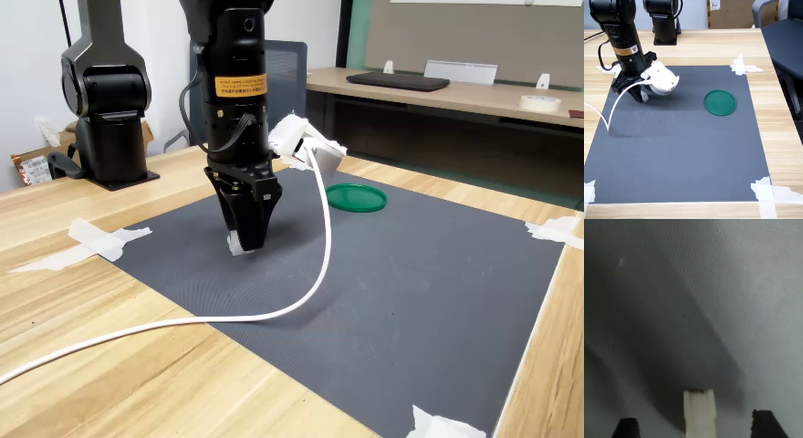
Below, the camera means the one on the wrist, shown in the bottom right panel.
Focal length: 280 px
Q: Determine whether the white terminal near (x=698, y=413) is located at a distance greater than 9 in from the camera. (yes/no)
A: No
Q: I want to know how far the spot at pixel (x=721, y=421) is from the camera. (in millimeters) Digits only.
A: 122
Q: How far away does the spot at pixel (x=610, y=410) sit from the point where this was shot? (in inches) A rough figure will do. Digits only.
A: 5
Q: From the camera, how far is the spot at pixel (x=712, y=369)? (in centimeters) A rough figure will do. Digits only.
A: 11
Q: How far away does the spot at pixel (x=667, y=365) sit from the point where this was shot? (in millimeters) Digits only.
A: 107
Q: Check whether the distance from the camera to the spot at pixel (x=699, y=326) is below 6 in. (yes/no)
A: Yes
